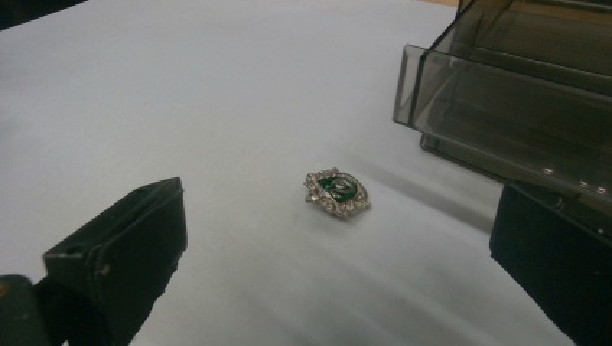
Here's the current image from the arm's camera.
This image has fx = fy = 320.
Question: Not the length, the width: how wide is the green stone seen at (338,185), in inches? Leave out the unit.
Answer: 0.7

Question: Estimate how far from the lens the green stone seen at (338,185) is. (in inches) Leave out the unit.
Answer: 7.0

